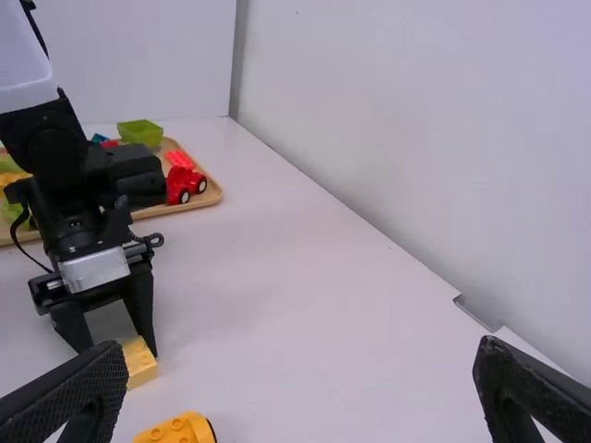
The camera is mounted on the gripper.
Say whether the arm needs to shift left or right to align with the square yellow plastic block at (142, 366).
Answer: Left.
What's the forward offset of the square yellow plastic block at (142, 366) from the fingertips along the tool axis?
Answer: 16.3 cm.
